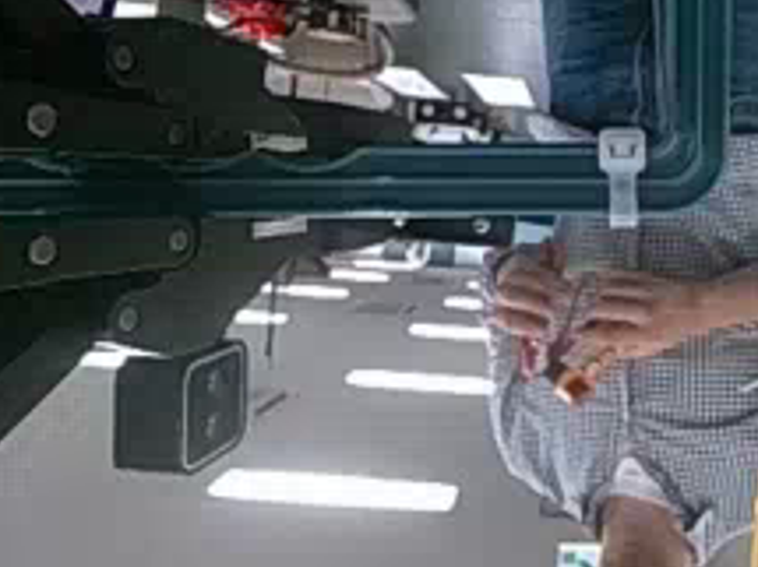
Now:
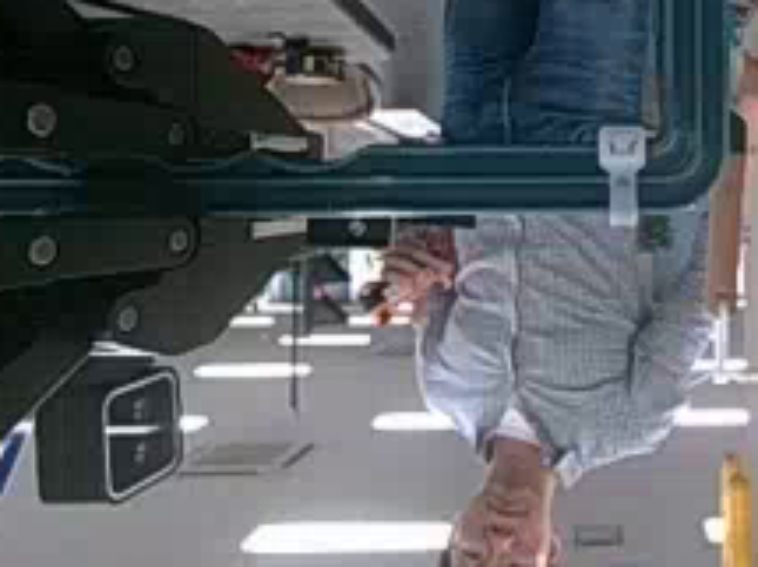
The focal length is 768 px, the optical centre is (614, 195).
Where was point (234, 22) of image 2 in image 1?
out of view
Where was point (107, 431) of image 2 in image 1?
[186, 404]
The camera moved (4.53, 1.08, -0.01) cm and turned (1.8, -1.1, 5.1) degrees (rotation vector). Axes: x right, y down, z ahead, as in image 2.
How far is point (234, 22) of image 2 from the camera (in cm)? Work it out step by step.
In image 1: out of view, so can't triangulate
Estimated depth ≈ 112.7 cm
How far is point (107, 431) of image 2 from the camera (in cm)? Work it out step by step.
In image 1: (186, 404)
Lens distortion: small
With the camera's turn undone = (186, 404) rotated by (-1.8, 1.1, -5.1) degrees = (222, 465)
Disparity in x = 222 - 107 = 115 px
Pixels from centre = 222 - 614 = -392 px
Depth = (focal length × move right - pixels from centre × move ahead) / disparity = (768 × 4.53 - (-392) × (-0.01)) / 115 = (3479.04 - 3.92) / 115 = 3475.12 / 115 = 30.2 cm
